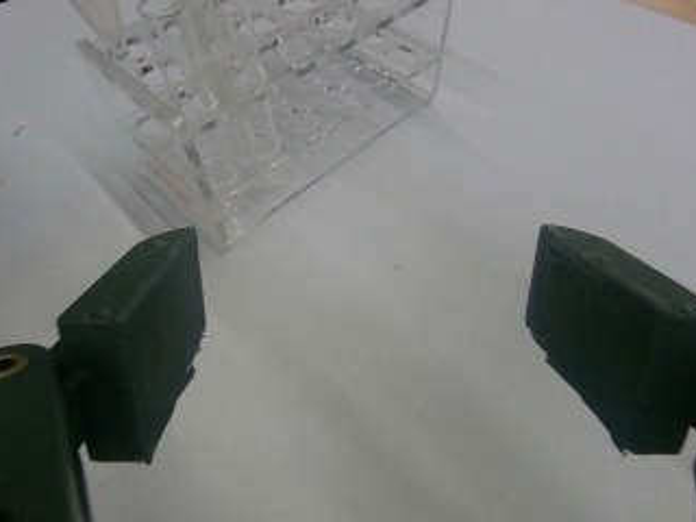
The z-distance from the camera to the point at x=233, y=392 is 182 mm.
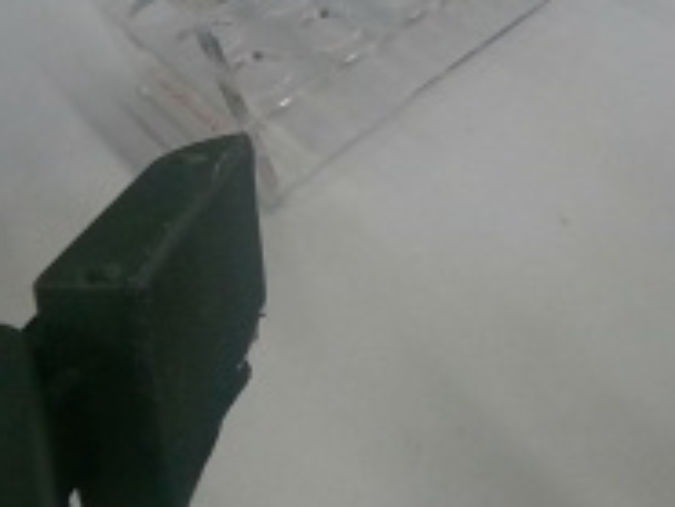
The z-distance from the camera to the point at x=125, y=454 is 77 mm.
